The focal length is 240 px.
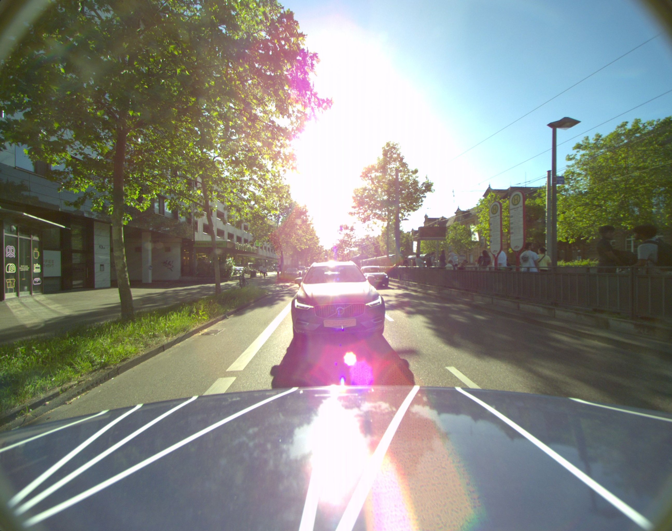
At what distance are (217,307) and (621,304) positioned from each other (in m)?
10.1

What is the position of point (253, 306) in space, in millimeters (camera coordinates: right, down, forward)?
(-3659, 1654, 10323)

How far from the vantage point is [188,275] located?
77.0 ft

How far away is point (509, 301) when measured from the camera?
22.8 feet

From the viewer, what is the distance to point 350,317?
4330 mm

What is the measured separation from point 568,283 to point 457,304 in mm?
3470

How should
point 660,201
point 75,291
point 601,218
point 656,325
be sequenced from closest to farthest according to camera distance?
1. point 656,325
2. point 75,291
3. point 660,201
4. point 601,218

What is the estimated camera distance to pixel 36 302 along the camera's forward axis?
9915 mm

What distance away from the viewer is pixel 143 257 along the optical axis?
19.3 m

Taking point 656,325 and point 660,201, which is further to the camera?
point 660,201

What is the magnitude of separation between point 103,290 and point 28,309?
7032 millimetres

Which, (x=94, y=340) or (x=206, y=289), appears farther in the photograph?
(x=206, y=289)

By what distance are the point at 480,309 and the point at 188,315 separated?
28.9 ft

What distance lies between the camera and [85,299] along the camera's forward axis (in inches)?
434

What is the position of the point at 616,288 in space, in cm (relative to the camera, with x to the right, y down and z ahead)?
(524, 39, 442)

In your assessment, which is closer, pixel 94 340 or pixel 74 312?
pixel 94 340

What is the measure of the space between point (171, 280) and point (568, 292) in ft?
92.0

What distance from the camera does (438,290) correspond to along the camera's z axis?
10886mm

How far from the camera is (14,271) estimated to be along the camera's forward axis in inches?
373

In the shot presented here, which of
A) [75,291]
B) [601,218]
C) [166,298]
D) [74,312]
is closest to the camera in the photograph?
[74,312]

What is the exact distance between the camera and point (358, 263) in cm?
3816

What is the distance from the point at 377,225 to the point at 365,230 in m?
1.55

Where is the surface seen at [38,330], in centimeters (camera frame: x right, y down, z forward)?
(-777, 161, 613)
